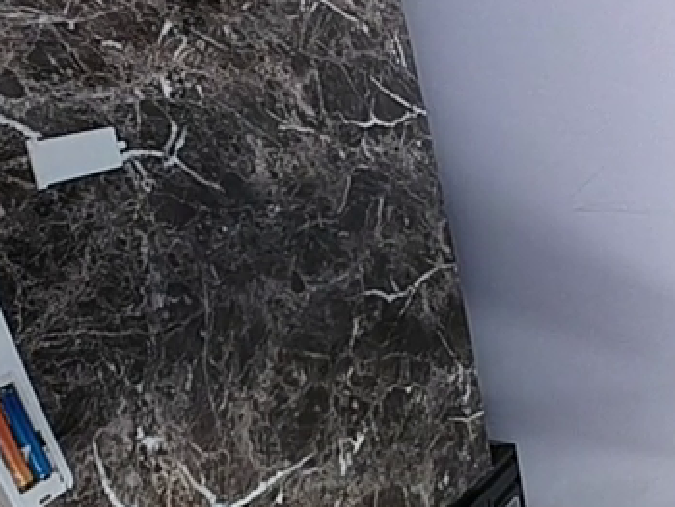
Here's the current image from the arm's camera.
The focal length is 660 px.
[request] How far back is the surface at x=477, y=353 relative to the surface at x=303, y=299, as seen by the camera? Report lengths in centimetres. Leave out the unit.
[reply] 31.4
